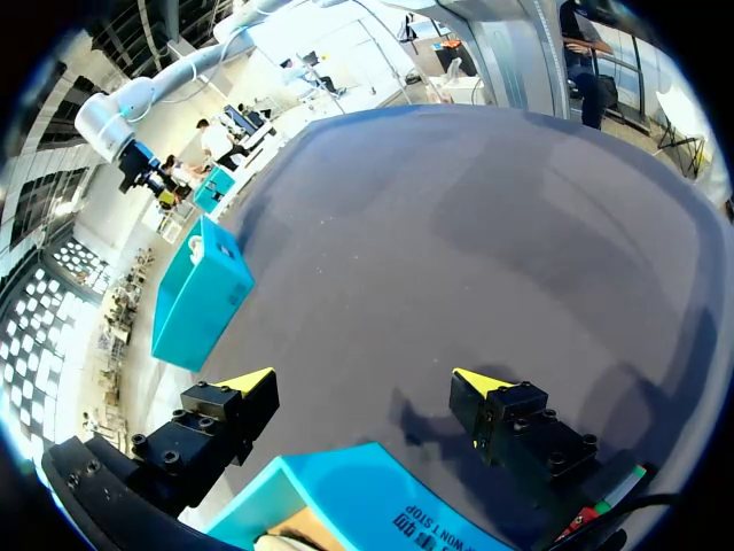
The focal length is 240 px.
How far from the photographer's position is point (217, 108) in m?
3.906

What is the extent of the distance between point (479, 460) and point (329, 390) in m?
0.201

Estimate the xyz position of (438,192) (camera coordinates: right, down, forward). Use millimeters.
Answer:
(117, -141, 354)

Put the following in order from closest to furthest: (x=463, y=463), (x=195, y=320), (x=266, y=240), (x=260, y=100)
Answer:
(x=463, y=463) → (x=195, y=320) → (x=266, y=240) → (x=260, y=100)

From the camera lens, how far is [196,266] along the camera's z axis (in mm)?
391

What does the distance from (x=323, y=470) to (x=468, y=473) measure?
0.471 feet

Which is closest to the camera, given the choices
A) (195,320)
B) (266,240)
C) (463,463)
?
(463,463)

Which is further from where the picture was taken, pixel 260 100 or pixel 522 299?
pixel 260 100

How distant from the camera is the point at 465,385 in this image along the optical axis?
0.309ft

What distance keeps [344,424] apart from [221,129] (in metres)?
4.280

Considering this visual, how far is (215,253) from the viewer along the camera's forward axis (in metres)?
0.446

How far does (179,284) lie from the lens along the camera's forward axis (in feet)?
2.185

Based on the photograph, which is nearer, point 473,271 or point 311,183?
point 473,271

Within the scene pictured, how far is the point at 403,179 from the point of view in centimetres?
41.1

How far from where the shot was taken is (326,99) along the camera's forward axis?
3.138m

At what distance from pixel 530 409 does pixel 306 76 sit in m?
4.212

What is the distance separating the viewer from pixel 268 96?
397.4cm

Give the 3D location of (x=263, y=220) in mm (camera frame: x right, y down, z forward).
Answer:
(-291, -172, 637)

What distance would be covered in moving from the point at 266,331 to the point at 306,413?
177 mm

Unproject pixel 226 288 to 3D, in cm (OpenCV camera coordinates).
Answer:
(-29.3, 1.6, 45.5)

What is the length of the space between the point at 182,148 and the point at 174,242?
241.2 centimetres

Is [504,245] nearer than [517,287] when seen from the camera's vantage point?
No

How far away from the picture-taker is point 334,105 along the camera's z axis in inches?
117.45
